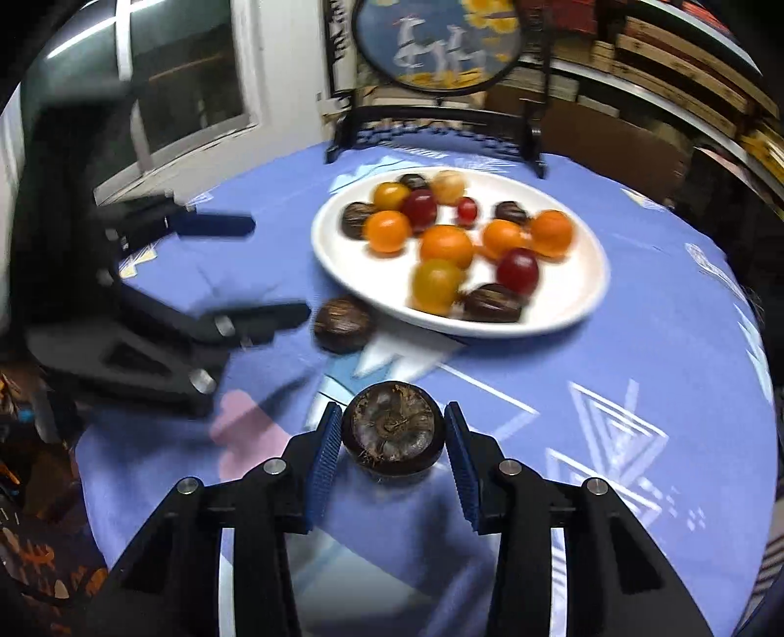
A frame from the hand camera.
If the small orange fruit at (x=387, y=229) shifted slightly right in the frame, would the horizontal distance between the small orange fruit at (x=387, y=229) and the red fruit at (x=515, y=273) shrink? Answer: Yes
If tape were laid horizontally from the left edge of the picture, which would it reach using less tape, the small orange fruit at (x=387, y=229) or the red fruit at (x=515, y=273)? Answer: The small orange fruit
